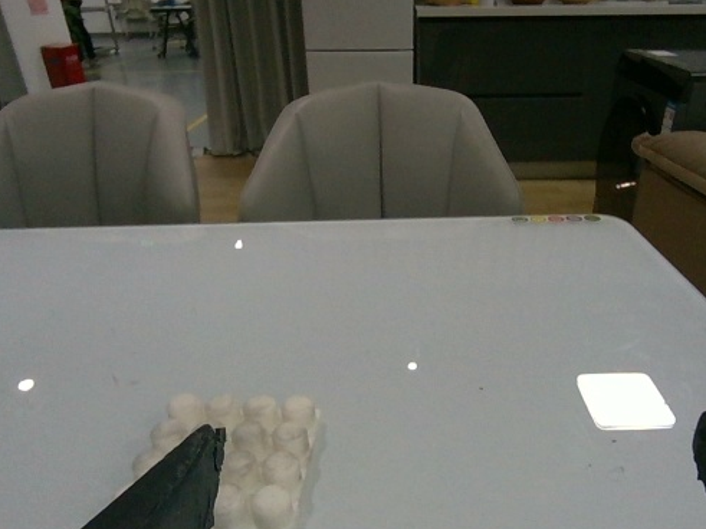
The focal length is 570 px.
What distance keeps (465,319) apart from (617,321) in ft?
0.567

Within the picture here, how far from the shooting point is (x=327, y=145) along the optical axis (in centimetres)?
96.7

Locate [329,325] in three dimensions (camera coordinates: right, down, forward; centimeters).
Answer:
(-2.5, 7.0, 64.8)

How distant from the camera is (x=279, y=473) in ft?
1.415

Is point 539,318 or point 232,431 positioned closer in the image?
point 232,431

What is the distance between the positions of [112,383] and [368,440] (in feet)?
0.861

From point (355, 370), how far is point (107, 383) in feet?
0.791

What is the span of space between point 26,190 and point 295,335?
26.77 inches

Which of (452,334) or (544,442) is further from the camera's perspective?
(452,334)

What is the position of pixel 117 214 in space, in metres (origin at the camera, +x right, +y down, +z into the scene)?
(-0.405, -0.084, 1.018)

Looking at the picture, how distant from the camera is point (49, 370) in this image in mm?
588

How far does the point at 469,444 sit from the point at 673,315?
33.3cm

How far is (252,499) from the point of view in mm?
412

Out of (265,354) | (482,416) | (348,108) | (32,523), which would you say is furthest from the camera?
(348,108)

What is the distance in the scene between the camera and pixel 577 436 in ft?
1.525

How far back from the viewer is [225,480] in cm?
43.0

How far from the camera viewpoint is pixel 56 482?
1.423ft

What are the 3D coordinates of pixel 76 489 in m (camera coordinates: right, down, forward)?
(-0.206, 0.168, 0.426)

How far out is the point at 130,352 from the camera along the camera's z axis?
61.1cm

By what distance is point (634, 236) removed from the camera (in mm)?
835

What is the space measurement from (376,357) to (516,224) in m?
0.417

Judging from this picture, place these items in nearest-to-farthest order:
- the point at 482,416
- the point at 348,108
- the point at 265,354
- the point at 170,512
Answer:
the point at 170,512, the point at 482,416, the point at 265,354, the point at 348,108
